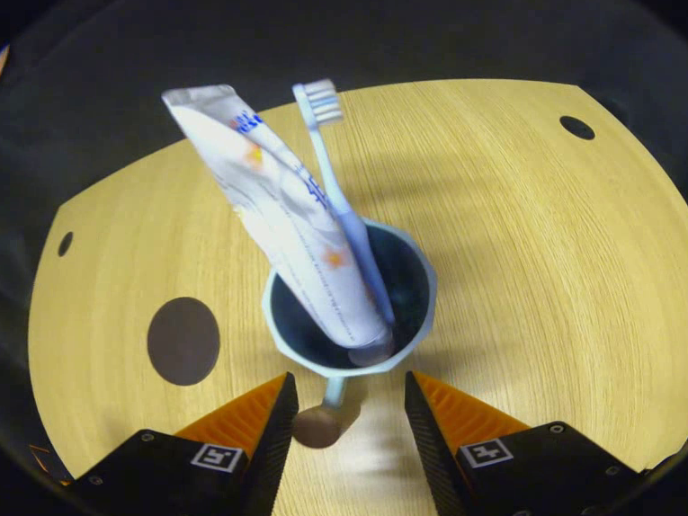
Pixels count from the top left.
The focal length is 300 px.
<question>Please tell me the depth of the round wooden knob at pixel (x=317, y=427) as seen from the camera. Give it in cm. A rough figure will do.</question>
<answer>10 cm</answer>
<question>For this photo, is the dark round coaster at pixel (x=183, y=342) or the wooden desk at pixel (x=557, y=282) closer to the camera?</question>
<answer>the wooden desk</answer>
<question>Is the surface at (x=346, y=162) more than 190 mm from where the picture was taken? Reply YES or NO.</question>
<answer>YES</answer>
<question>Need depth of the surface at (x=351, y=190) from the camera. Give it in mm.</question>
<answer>264 mm</answer>
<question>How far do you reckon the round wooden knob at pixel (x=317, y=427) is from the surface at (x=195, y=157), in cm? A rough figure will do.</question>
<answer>38 cm</answer>
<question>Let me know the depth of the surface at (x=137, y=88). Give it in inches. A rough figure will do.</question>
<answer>9 in</answer>
